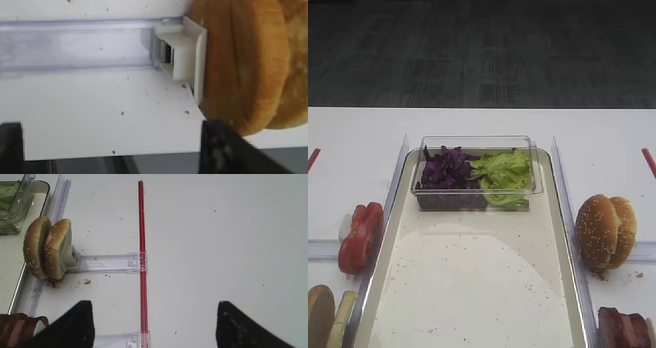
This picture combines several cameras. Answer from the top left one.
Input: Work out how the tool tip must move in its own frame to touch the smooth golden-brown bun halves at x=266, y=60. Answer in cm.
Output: Go 6.9 centimetres right, 0.3 centimetres up and 6.3 centimetres forward.
